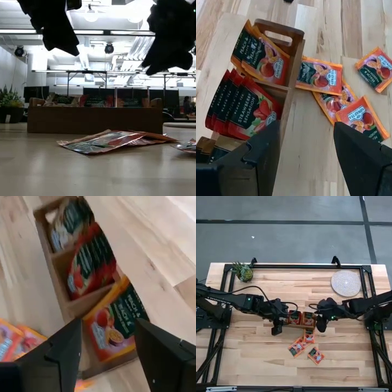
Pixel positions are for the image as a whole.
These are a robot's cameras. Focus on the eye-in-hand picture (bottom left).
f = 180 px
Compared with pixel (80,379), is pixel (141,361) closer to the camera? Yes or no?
Yes.
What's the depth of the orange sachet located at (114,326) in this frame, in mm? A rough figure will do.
Approximately 190 millimeters.
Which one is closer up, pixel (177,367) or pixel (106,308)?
Pixel (177,367).
